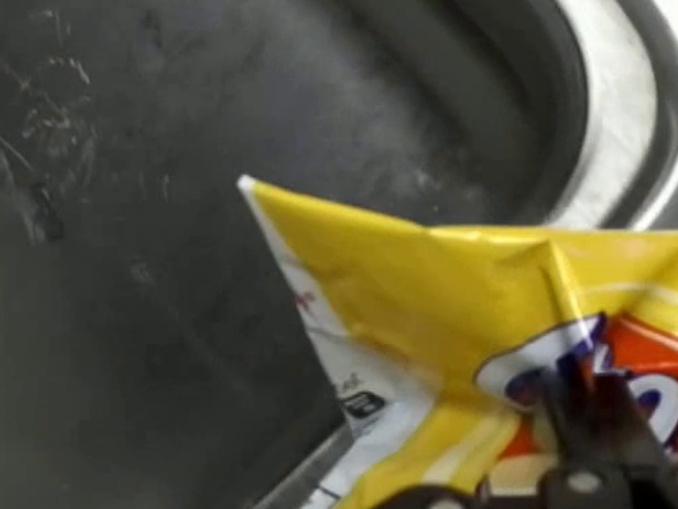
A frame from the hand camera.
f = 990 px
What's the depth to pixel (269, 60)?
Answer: 41.3 cm
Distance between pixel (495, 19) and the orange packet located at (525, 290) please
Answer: 18.0 cm
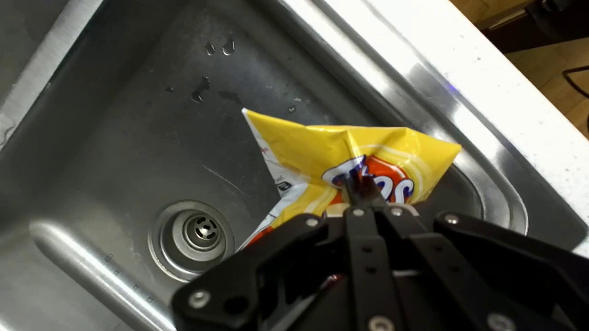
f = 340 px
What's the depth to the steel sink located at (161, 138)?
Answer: 40.2 cm
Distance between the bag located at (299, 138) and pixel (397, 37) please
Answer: 14.9 cm
